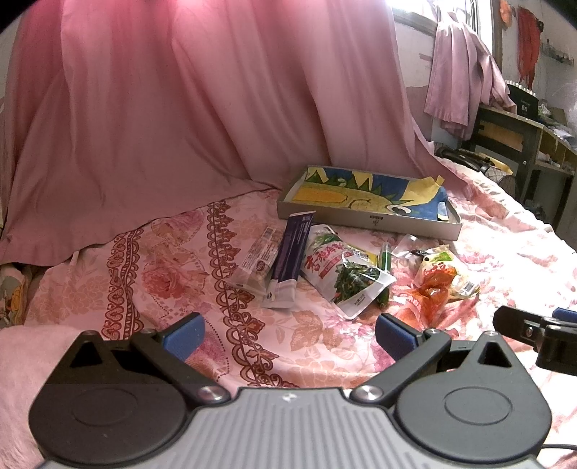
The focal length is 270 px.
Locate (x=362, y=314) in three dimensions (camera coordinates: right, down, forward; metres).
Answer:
(0.092, 0.080, 0.328)

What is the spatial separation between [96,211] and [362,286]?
554mm

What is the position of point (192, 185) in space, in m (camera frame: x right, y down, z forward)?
(-0.227, -0.154, 0.578)

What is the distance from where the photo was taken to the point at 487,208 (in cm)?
53.2

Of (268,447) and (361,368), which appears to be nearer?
(268,447)

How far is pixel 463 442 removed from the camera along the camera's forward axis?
1.41 inches

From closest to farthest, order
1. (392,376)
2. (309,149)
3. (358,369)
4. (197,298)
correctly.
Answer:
(392,376) → (358,369) → (197,298) → (309,149)

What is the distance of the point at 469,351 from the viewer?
7.4 cm

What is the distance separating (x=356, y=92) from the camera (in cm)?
59.1

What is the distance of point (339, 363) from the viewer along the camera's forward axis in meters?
0.27

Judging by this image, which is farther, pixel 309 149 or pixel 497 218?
pixel 309 149

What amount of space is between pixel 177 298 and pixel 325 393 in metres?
0.32

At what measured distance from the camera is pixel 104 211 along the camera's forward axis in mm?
474

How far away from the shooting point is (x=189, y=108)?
522 mm

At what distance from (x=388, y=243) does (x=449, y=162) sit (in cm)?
44.8

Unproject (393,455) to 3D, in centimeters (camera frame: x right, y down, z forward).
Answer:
(2.1, 4.1, 3.9)

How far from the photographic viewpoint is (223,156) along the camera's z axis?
24.35 inches

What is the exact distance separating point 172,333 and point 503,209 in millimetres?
712

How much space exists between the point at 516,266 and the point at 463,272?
18.6cm

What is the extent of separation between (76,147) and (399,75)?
756 millimetres

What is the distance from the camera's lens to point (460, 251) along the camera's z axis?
452mm

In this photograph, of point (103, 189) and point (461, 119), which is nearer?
point (103, 189)

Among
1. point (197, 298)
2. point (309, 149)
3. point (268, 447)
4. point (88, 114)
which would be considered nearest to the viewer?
point (268, 447)
